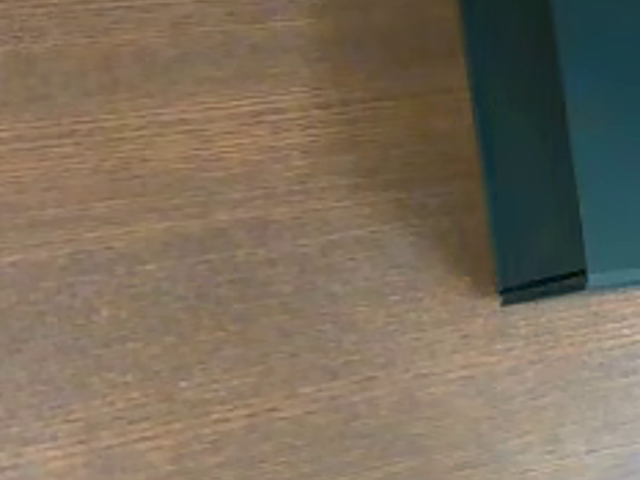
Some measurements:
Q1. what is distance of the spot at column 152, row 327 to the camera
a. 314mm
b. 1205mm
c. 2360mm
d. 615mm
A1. a. 314mm

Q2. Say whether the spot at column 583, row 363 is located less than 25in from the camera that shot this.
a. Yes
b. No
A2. a. Yes

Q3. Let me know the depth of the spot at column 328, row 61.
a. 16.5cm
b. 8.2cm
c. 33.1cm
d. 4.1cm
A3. c. 33.1cm

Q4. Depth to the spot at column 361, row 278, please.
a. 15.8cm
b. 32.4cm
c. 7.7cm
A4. b. 32.4cm

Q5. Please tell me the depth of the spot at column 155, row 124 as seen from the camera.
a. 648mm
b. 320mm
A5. b. 320mm

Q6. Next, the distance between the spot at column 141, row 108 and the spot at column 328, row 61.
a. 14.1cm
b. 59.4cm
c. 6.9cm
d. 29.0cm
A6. c. 6.9cm

